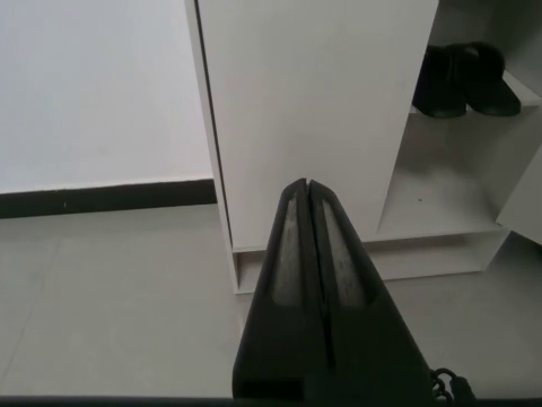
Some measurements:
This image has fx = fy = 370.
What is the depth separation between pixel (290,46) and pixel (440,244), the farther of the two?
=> ~39.2 centimetres.
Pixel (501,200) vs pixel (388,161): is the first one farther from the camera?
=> Yes.
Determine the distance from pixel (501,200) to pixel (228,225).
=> ~49.1 centimetres.
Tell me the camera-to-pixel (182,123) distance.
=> ~75.3 centimetres.
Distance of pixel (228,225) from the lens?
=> ~55.9 centimetres.
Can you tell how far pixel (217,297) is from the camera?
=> ~72.6 centimetres.
